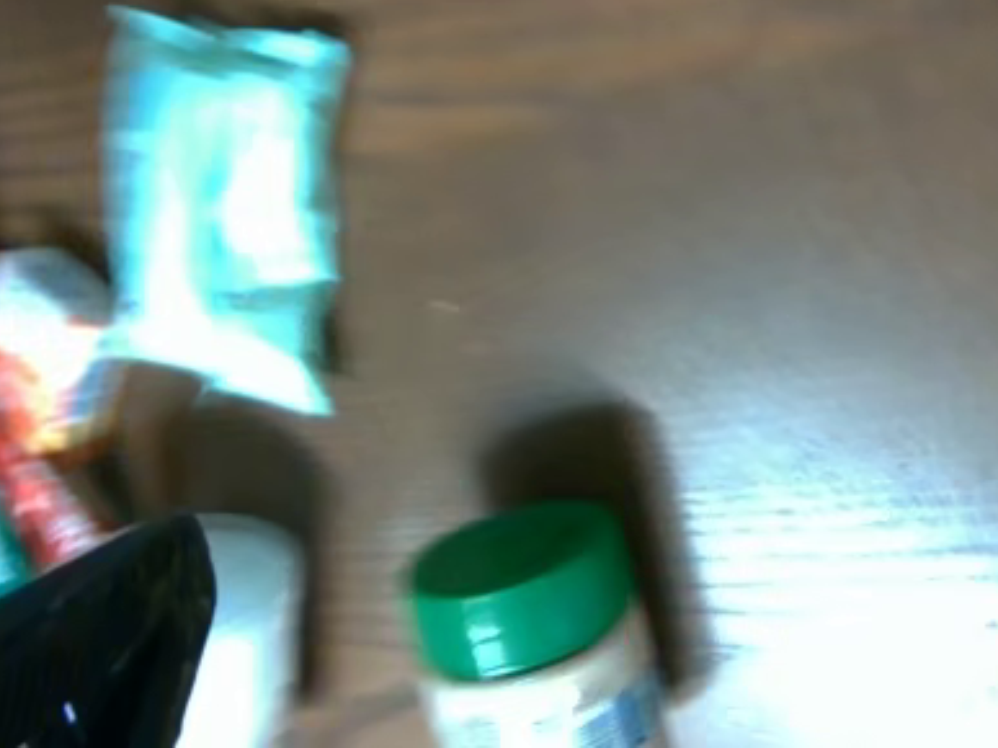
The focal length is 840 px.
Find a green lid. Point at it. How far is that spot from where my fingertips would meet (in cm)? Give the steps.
Where the fingertips would meet: at (614, 587), depth ≈ 9.5 cm
Green lid: at (517, 597), depth ≈ 22.2 cm
Forward = object depth - fingertip depth = 22.2 - 9.5 = 12.7 cm
Right of the fingertips ≈ -2.6 cm
Down from the fingertips ≈ 5.0 cm
Distance = sqrt(forward^2 + right^2 + down^2) = sqrt(12.7^2 + (-2.6)^2 + 5.0^2) = 13.9 cm
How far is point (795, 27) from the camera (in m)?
0.236
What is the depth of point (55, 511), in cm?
31.8
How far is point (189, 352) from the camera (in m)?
0.284
